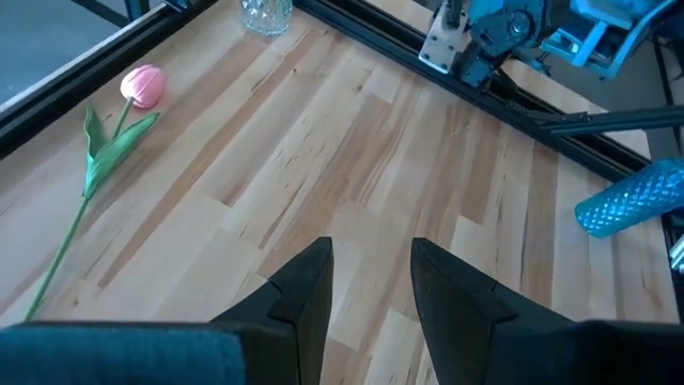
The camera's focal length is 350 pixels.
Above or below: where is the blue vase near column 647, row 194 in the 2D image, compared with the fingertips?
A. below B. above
B
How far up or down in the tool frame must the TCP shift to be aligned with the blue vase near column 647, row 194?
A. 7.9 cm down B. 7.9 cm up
A
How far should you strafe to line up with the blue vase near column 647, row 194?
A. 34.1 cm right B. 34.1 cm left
A
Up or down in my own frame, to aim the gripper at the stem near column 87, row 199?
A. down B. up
A
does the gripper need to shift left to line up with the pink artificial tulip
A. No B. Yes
B
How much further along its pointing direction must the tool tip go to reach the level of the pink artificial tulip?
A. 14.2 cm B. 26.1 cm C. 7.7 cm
B
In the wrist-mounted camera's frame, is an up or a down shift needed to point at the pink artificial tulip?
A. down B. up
B
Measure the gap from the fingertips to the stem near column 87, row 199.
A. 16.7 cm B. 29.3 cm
B
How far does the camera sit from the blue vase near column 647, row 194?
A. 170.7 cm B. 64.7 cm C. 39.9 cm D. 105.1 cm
C
